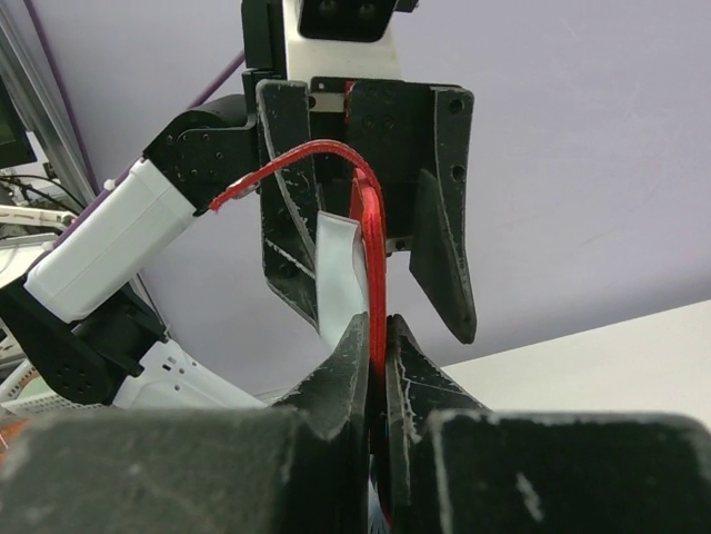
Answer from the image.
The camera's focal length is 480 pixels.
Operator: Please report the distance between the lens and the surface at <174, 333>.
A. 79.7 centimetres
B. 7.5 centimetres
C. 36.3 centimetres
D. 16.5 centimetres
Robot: A
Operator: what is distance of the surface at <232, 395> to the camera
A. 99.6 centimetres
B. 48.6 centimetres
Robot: B
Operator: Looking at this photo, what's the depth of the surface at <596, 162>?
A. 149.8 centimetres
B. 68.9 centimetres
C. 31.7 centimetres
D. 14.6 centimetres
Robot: B
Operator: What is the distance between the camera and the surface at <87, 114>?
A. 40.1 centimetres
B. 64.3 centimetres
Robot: B
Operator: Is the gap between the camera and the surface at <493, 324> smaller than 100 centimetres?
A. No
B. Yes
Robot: B
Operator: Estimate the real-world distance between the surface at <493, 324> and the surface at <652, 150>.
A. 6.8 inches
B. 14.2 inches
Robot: B
